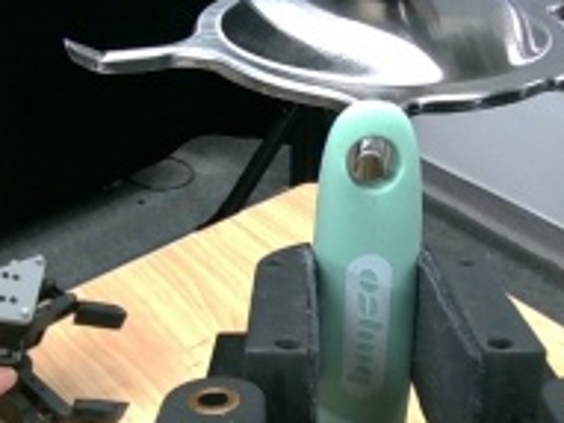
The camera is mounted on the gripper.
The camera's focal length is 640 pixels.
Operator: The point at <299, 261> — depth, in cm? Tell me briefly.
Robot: The point at <299, 261> appears at a camera distance of 10.1 cm.
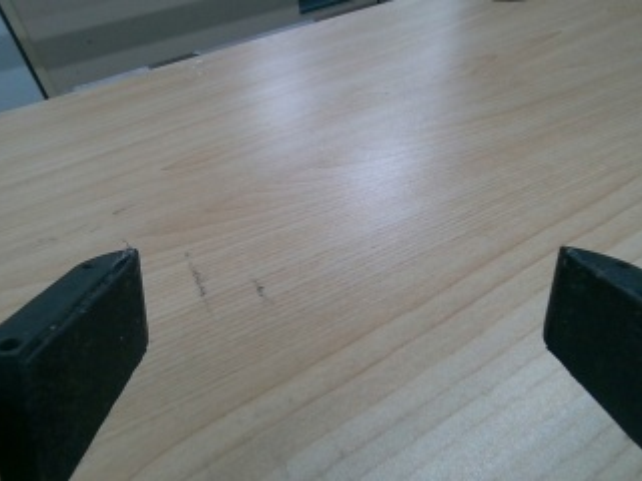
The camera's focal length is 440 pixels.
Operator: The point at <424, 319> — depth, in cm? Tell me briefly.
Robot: The point at <424, 319> appears at a camera distance of 15.8 cm.
